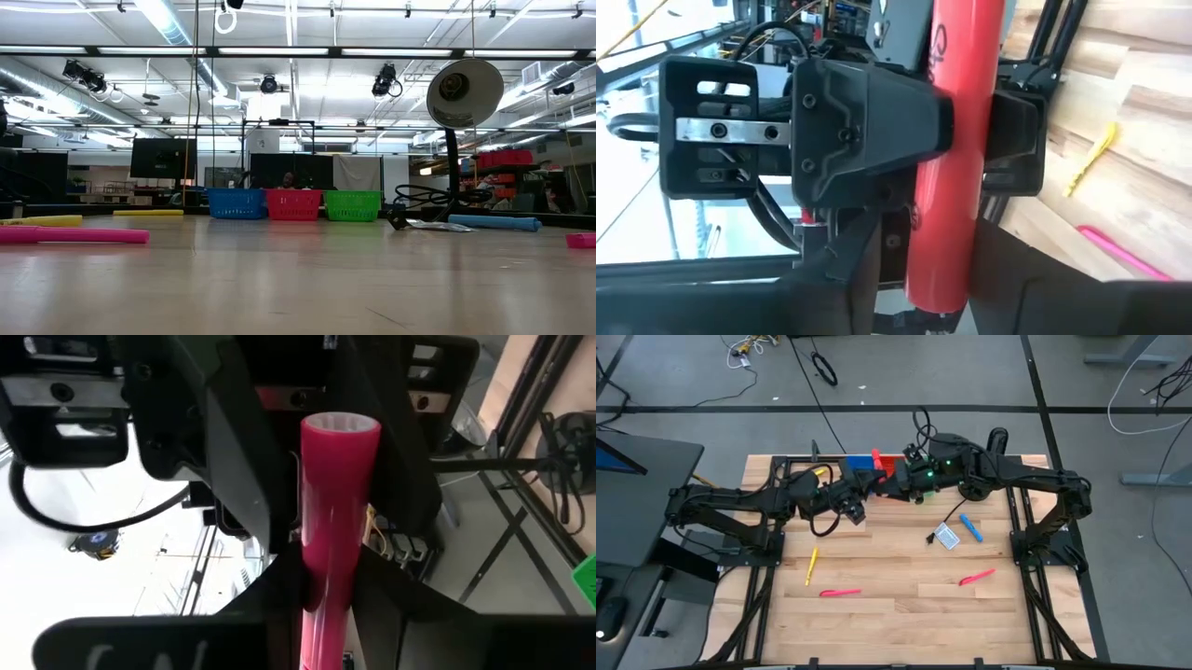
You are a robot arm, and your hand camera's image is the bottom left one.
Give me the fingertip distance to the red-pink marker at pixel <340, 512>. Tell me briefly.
4 centimeters.
